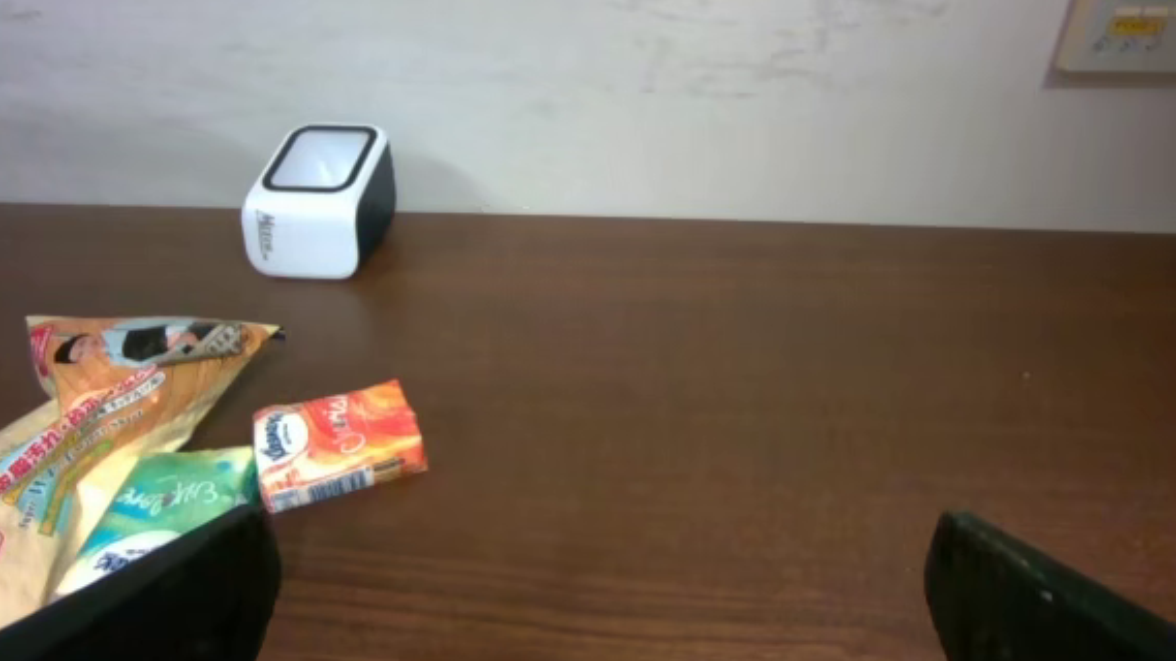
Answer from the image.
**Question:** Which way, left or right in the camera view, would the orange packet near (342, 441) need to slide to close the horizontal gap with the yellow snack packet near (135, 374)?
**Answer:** Left.

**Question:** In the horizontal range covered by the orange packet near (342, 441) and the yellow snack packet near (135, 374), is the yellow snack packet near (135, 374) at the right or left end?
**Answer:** Left.

